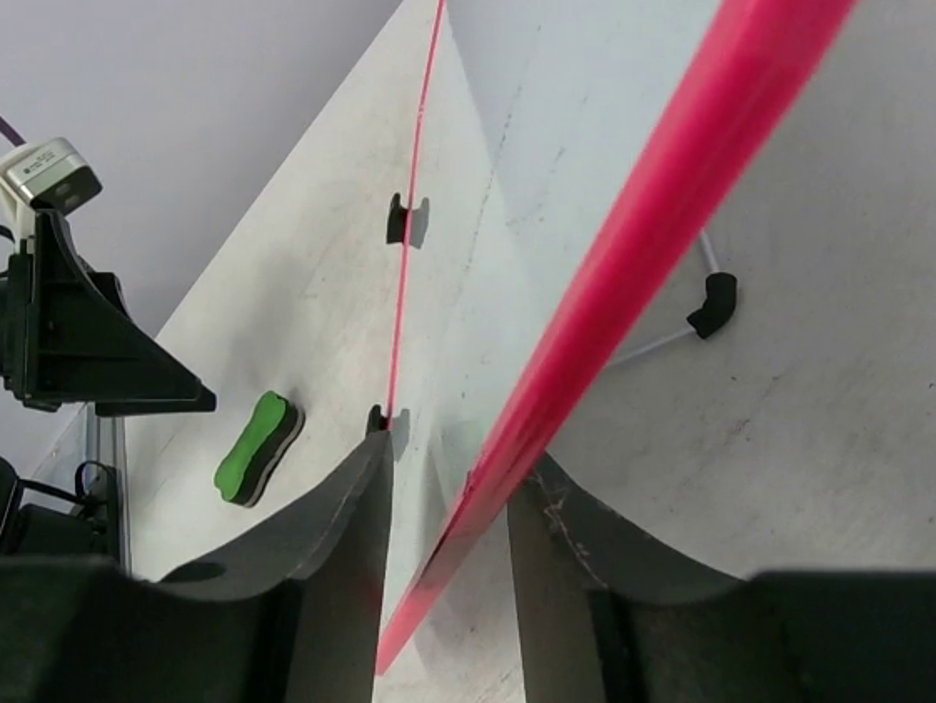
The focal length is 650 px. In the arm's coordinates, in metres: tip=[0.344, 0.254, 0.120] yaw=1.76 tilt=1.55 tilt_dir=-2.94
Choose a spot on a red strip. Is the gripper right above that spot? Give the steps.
Red strip: at (778, 19)
Going straight down, the gripper lands at: (662, 580)
Error right in the image ≈ 0.089 m
Error up in the image ≈ -0.031 m (as if seen from straight overhead; perspective puts the point's pixel above the landing spot)
Image right, in the arm's axes = (cos(yaw), sin(yaw)) = (cos(1.76), sin(1.76)) = (-0.188, 0.982)
Image up, in the arm's axes = (-sin(yaw), cos(yaw)) = (-0.982, -0.188)
Move = error right × image right + error up × image up = 0.089 × (-0.188, 0.982) + (-0.031) × (-0.982, -0.188) = (0.014, 0.093) m
Target = tip + move = (0.344, 0.254) + (0.014, 0.093) = (0.358, 0.347) m
Distance to move = √(0.014² + 0.093²) = 0.094 m
Lined up (within 0.02 m)? 0.094 ≥ 0.02, so no
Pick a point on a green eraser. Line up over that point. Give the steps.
Green eraser: at (241, 478)
Going straight down, the gripper lands at: (662, 580)
Error right in the image ≈ -0.249 m
Error up in the image ≈ 0.122 m
Image right, in the arm's axes = (cos(yaw), sin(yaw)) = (cos(1.76), sin(1.76)) = (-0.188, 0.982)
Image up, in the arm's axes = (-sin(yaw), cos(yaw)) = (-0.982, -0.188)
Move = error right × image right + error up × image up = -0.249 × (-0.188, 0.982) + 0.122 × (-0.982, -0.188) = (-0.073, -0.267) m
Target = tip + move = (0.344, 0.254) + (-0.073, -0.267) = (0.271, -0.013) m
Distance to move = √((-0.073)² + (-0.267)²) = 0.277 m
Lined up before the move (within 0.02 m)? 0.277 ≥ 0.02, so no
